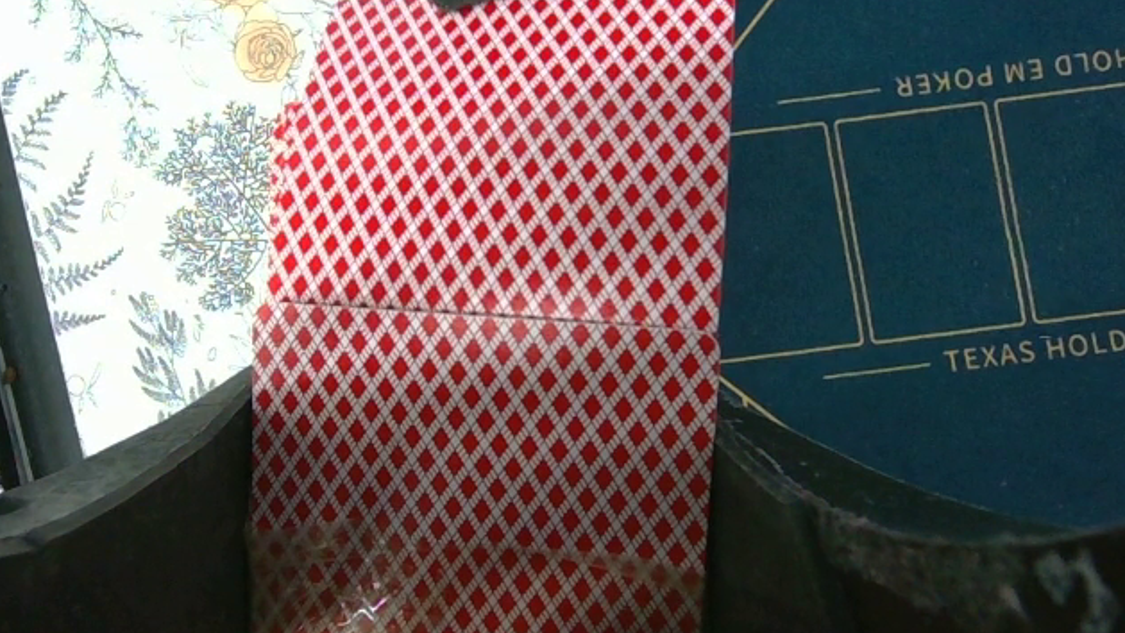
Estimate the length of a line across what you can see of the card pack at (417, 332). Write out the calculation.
Real size ≈ 6.3 cm
Edges: (255, 325), (716, 347)
Size in the image = √((716 − 255)² + (347 − 325)²) = 462 px
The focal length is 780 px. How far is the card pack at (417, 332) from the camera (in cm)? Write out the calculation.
Distance from the camera = focal length × real size ÷ size in the image = 780 × 6.3 ÷ 462 = 10.6 cm
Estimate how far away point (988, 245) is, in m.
0.299
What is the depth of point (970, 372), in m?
0.296
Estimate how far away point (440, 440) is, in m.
0.104
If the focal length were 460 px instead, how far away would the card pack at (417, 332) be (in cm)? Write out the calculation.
Distance from the camera = focal length × real size ÷ size in the image = 460 × 6.3 ÷ 462 = 6.3 cm
